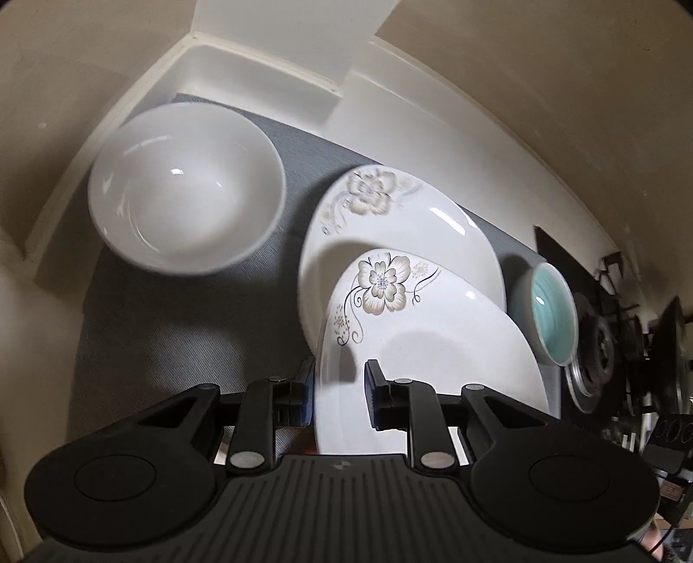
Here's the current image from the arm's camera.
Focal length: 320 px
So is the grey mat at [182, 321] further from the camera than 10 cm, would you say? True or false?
true
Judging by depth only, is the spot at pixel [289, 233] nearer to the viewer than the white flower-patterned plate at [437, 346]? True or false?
false
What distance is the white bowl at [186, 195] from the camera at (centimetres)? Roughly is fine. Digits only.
20
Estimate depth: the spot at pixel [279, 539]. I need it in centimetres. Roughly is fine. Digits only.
4
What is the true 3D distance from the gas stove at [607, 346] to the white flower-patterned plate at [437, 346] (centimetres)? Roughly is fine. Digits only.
44
